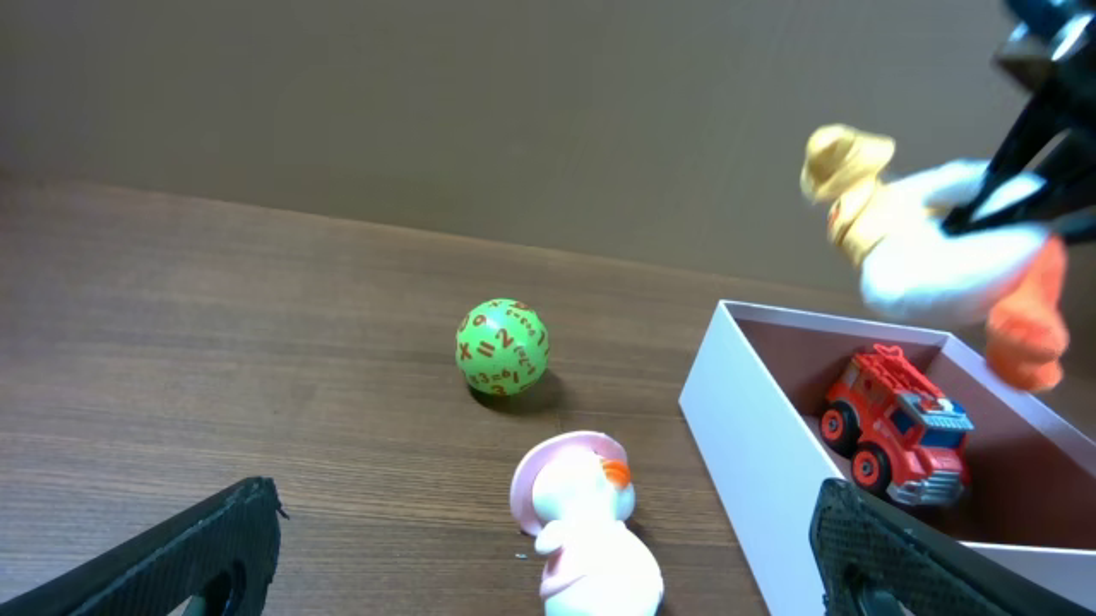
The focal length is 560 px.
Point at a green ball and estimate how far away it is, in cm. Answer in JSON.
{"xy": [504, 344], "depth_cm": 35.2}
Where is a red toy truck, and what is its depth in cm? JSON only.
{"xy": [893, 425], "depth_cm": 36.4}
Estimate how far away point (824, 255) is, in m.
0.664
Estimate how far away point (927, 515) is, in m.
0.369
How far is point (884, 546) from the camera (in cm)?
7.6
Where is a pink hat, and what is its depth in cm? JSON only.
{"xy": [591, 442], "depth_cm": 29.5}
